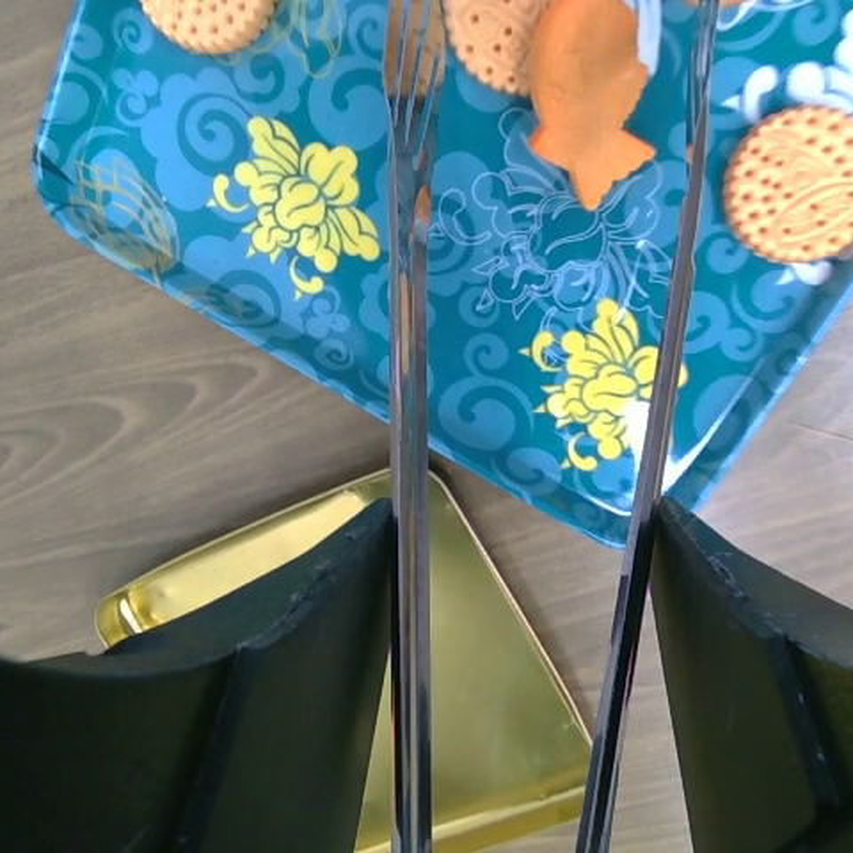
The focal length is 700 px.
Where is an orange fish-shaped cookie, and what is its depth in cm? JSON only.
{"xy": [587, 71], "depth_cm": 19.9}
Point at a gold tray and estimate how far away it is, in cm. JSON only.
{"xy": [509, 729], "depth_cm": 29.9}
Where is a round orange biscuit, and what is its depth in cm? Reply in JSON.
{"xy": [493, 31], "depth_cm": 20.6}
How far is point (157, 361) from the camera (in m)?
0.271
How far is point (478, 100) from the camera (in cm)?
22.8
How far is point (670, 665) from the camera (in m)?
0.127
